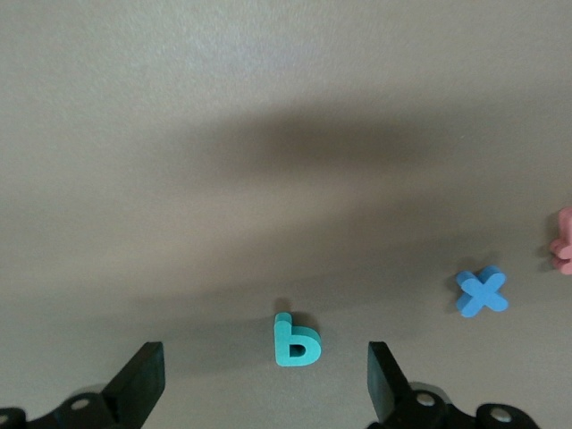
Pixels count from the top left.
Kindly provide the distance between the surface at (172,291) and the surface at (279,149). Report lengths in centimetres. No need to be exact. 9 cm
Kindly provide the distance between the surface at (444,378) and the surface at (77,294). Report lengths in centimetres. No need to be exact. 22 cm
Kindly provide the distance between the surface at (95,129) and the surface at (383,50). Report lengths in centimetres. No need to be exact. 13 cm
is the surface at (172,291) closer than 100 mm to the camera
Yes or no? no
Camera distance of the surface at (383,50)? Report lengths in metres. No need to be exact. 0.15 m
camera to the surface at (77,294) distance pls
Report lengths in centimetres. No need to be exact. 18 cm
